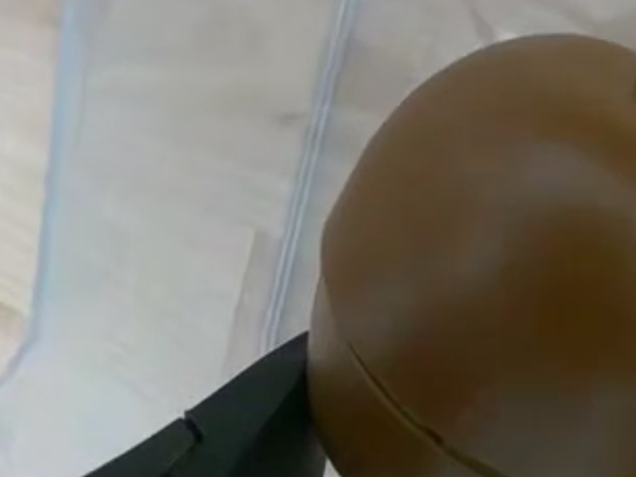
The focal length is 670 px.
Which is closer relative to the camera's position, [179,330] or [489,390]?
[489,390]

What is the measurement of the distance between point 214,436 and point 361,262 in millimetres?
24

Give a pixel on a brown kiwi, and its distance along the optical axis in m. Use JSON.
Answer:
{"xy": [558, 291], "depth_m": 0.062}

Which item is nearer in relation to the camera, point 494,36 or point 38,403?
point 494,36

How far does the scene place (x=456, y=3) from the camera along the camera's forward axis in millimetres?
104

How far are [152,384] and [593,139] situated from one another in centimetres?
11.9

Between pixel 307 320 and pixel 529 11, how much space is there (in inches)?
2.69

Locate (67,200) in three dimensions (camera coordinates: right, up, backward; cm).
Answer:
(-5.2, 0.8, -15.4)

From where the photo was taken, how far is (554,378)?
0.207ft

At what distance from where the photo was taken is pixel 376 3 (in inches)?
4.35

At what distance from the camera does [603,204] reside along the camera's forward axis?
5.9cm

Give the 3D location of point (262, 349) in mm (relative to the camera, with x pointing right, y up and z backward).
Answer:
(-11, -22, -138)

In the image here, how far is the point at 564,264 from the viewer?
6.1cm

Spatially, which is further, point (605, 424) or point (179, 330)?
point (179, 330)

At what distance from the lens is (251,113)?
127mm

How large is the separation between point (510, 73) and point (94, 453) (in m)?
0.141

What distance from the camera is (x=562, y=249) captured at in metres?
0.061

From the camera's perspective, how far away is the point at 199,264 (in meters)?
0.140
